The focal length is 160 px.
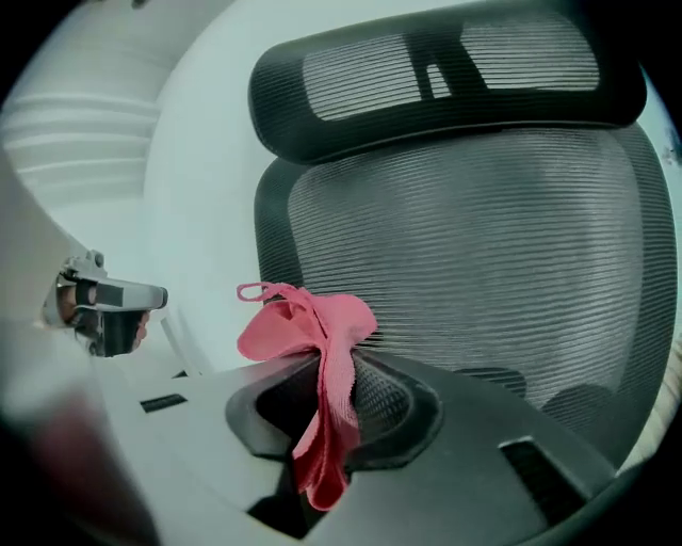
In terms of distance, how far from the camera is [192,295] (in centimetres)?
43.8

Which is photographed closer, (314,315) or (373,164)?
(314,315)

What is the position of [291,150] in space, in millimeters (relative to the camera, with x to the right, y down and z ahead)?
(-44, -106, 120)

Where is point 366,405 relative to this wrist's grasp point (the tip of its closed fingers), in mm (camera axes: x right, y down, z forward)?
(21, 24, -31)

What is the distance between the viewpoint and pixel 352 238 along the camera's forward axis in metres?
0.149

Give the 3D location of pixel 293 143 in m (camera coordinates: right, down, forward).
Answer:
(-0.041, -0.110, 0.115)

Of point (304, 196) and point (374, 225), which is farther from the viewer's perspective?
point (304, 196)

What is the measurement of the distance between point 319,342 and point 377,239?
3.69 inches

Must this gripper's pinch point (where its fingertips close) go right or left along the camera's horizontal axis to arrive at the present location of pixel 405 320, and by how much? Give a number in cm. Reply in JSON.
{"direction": "right", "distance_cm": 5.8}

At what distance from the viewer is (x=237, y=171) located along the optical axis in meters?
0.289

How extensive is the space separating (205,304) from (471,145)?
0.647 metres

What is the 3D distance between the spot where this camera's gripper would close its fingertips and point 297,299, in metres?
0.040

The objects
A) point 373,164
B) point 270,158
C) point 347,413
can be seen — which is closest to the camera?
point 347,413

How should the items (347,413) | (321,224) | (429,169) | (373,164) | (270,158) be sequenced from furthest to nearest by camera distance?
(270,158) → (321,224) → (373,164) → (429,169) → (347,413)

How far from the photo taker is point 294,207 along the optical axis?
0.189m

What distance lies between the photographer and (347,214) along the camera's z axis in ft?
0.495

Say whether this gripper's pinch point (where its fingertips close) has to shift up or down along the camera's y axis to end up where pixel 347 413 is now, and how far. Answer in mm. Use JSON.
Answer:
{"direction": "down", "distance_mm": 35}

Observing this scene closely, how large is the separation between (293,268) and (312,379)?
0.417ft

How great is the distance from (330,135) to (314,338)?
0.514 ft

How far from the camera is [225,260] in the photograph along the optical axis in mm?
344

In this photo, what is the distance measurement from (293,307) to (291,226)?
11.7 cm

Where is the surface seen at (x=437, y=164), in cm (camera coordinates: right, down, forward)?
(7.7, -8.4, 10.4)

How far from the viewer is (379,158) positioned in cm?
12.8

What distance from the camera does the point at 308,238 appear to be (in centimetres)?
17.7

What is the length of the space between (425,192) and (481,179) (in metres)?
0.045

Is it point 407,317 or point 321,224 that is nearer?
point 407,317

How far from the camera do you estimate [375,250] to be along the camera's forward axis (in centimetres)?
13.6
